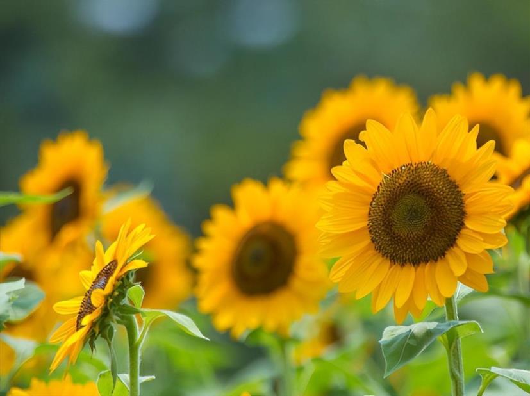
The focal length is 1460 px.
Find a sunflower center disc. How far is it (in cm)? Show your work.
Pixel: (415, 214)
Edge pixels: (391, 261), (439, 167)
Apparent size = √((439 − 391)² + (261 − 167)²) = 106 px
Physical size ≈ 7.6 cm
Distance from the camera = focal length × physical size / apparent size = 1460 × 7.6 / 106 = 104.7 cm
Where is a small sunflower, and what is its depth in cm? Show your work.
Pixel: (413, 213)
Edge pixels: (359, 297), (467, 122)
Apparent size = √((467 − 359)² + (297 − 122)²) = 206 px
Physical size ≈ 14.8 cm
Distance from the camera = focal length × physical size / apparent size = 1460 × 14.8 / 206 = 104.9 cm
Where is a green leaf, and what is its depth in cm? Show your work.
Pixel: (416, 339)
Edge pixels: (383, 352), (475, 321)
Apparent size = √((475 − 383)² + (352 − 321)²) = 97 px
Physical size ≈ 6.6 cm
Distance from the camera = focal length × physical size / apparent size = 1460 × 6.6 / 97 = 99.3 cm
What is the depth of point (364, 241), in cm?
106.6
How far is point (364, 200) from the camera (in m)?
1.063
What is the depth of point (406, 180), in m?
1.061
